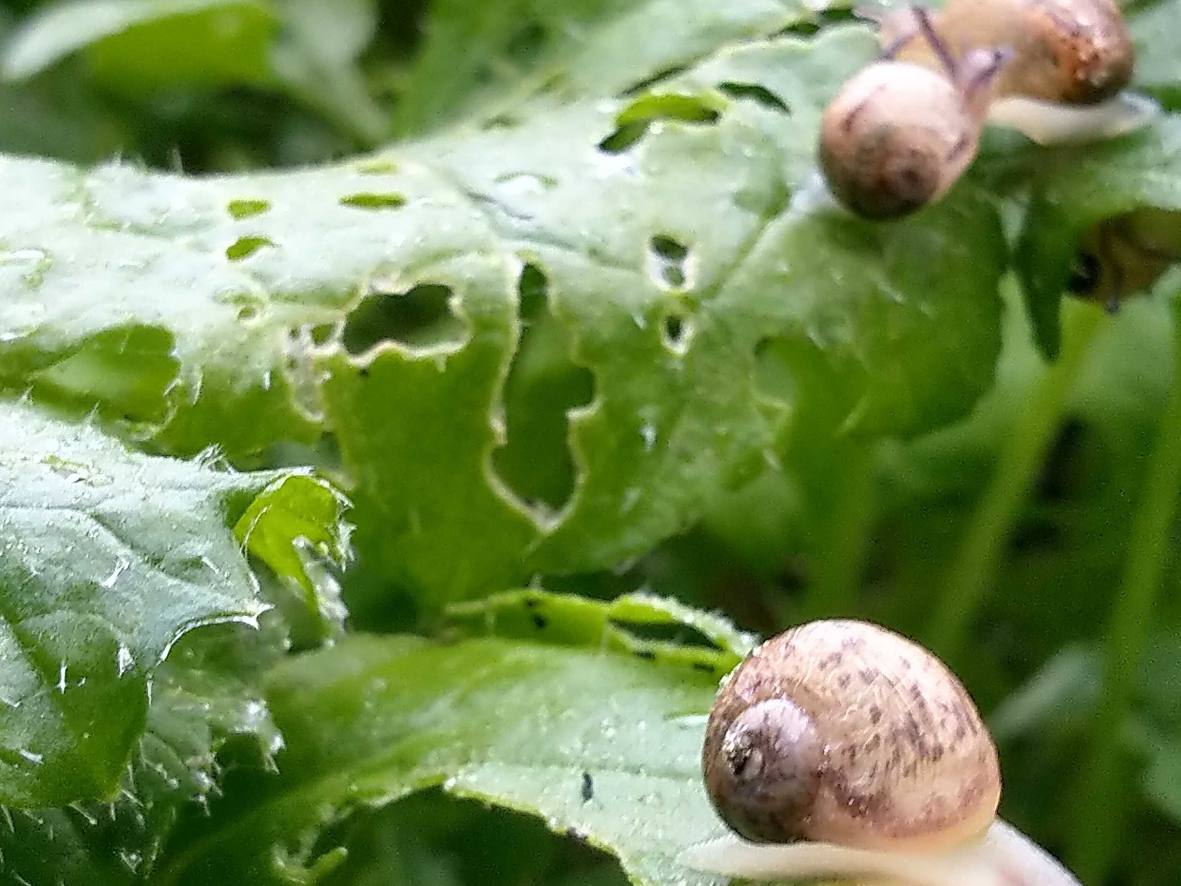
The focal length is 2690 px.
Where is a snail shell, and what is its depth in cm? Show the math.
Location: (849, 743)
Edge pixels: (708, 727), (995, 762)
Size in pixels = √((995 - 708)² + (762 - 727)²) = 289 px
Physical size ≈ 1.3 cm
Distance from the camera = focal length × physical size / size in pixels = 2690 × 1.3 / 289 = 12.1 cm
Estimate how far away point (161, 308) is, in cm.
12.3
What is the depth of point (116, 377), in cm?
12.2
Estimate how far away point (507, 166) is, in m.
0.135
